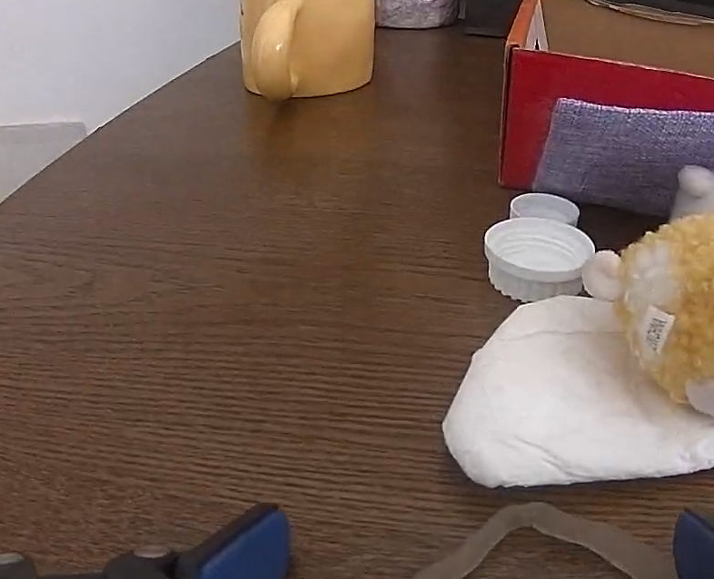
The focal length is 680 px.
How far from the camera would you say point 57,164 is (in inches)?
15.06

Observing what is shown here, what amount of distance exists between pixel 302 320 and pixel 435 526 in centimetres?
9.9

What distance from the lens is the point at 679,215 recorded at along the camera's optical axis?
23.6 centimetres

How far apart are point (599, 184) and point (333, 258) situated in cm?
11.4

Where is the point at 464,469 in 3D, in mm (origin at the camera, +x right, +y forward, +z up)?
(26, 165, -45)

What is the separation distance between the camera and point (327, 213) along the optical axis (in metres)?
0.306

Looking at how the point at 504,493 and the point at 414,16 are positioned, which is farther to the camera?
the point at 414,16

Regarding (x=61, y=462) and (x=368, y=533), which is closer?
(x=368, y=533)

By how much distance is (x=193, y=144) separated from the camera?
391 mm

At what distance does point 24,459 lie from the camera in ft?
0.615

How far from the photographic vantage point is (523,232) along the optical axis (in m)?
0.250

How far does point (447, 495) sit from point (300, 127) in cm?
28.4

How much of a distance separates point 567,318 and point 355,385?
0.068 metres

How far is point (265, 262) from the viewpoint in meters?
0.273

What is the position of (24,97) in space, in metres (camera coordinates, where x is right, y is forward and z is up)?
(-0.523, 0.934, 0.299)

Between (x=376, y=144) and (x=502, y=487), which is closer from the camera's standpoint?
(x=502, y=487)

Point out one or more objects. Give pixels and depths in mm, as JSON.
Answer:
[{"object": "brown tabletop", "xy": [143, 306], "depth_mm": 252}, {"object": "thin translucent curled strip", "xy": [533, 517], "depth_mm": 160}, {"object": "white folded cloth", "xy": [580, 419], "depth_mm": 169}]

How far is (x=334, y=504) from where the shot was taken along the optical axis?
6.71 inches
